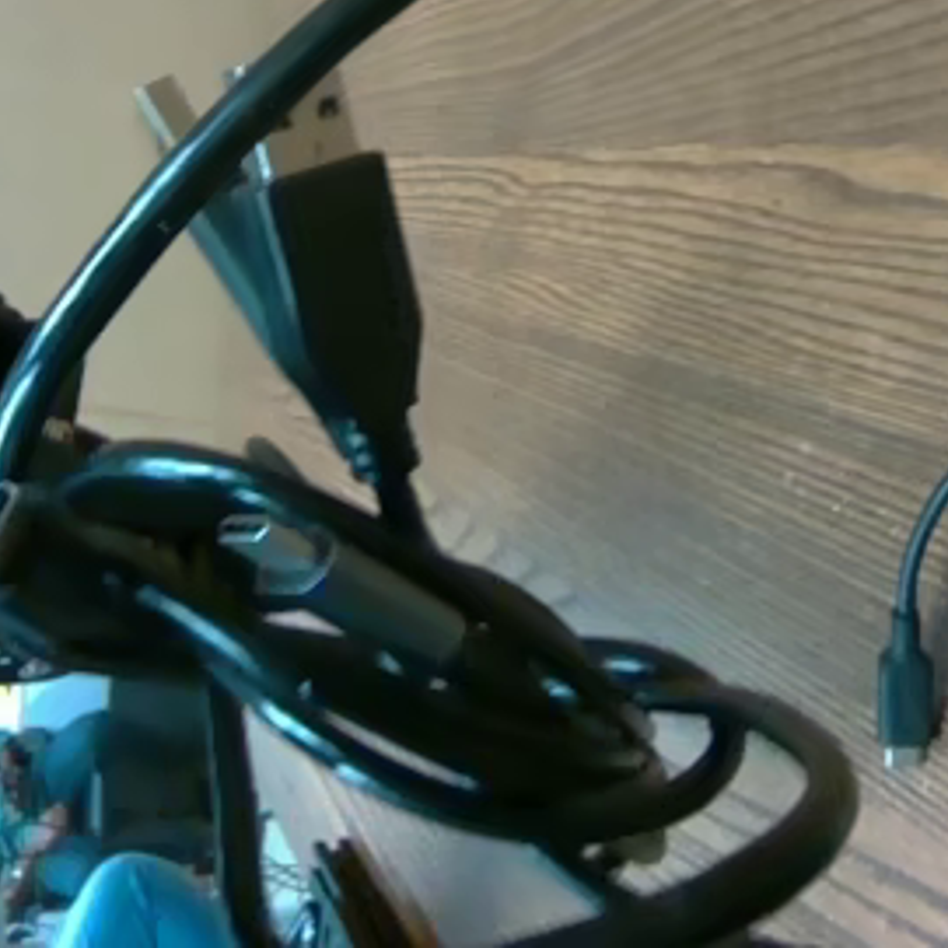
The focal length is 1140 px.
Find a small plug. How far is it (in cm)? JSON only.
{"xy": [907, 669], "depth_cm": 26.9}
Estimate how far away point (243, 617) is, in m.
0.121
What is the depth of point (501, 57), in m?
0.523
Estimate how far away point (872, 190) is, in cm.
30.4
